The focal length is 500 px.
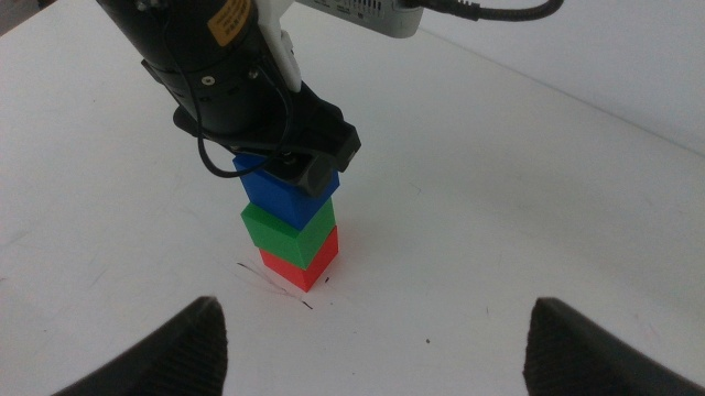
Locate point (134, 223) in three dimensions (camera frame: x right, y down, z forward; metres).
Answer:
(-0.208, 0.023, 0.496)

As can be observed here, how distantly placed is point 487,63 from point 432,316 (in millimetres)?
346

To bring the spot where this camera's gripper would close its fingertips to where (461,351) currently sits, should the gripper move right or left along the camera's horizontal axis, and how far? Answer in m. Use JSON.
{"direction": "right", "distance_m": 0.090}

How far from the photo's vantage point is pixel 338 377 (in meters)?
0.408

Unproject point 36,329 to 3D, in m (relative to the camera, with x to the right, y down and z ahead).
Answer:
(-0.270, 0.113, 0.437)

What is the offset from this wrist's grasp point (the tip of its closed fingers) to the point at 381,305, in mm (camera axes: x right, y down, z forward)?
(25, 61, 325)

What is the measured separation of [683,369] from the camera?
40.8cm

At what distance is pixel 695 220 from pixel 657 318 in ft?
0.406

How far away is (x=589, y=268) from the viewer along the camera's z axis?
18.15 inches

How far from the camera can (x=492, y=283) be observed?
454mm

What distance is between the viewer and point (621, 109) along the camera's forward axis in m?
0.565

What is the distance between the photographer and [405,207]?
1.651 feet

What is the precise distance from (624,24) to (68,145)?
23.62 inches

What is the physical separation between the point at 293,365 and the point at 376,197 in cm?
18.6

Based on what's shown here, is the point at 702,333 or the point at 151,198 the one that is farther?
the point at 151,198

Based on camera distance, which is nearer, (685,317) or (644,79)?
(685,317)

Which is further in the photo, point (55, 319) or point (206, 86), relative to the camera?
point (55, 319)

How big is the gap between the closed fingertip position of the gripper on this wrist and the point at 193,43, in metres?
0.143

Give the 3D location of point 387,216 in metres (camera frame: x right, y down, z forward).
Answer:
(0.042, 0.016, 0.497)

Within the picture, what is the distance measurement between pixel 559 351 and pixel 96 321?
1.424ft

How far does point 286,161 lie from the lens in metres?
0.292

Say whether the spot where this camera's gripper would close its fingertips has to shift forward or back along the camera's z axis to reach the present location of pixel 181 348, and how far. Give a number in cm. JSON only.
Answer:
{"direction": "back", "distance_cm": 2.8}

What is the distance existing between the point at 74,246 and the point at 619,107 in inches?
23.44

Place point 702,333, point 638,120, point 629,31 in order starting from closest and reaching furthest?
point 702,333 < point 629,31 < point 638,120

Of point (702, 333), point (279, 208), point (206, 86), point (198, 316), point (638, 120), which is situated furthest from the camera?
point (638, 120)

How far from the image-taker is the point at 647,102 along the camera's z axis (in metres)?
0.542

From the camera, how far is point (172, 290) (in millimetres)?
454
